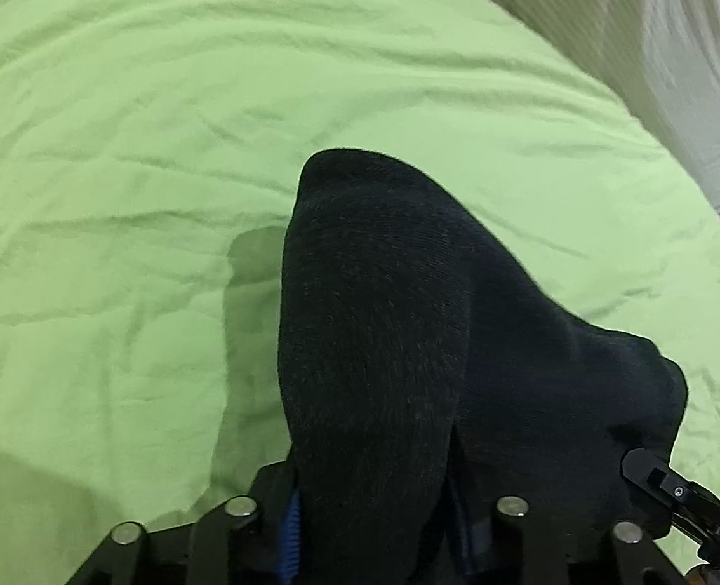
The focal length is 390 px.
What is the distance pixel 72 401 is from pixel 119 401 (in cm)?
1.9

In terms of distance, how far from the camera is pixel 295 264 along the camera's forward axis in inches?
4.45

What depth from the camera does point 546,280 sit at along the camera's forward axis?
0.246 meters

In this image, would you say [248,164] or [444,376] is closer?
[444,376]

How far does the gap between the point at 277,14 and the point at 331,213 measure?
157 millimetres

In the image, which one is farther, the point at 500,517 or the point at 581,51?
the point at 581,51

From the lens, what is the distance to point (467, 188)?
0.227 meters

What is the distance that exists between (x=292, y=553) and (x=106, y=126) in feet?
0.583

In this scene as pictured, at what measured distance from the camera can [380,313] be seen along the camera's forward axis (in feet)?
0.326

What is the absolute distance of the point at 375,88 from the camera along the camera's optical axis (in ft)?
0.678

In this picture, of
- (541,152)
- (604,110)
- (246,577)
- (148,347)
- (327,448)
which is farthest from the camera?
(604,110)

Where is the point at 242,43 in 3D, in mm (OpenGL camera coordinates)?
(-63, 132, -170)

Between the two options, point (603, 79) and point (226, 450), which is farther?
point (603, 79)

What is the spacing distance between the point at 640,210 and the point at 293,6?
1.303 feet

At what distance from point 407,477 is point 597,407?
0.415 ft

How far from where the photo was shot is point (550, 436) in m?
0.146

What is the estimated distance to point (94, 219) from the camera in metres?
0.128

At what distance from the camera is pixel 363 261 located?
10.5 centimetres

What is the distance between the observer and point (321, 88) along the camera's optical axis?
7.23 inches

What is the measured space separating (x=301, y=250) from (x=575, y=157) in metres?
0.307

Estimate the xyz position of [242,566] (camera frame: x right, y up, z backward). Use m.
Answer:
(-0.023, -0.051, -0.059)

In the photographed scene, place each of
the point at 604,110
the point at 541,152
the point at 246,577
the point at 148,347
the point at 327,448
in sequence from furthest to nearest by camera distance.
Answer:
the point at 604,110
the point at 541,152
the point at 148,347
the point at 327,448
the point at 246,577

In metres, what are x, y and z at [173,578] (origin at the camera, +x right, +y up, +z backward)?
(-0.040, -0.058, -0.058)
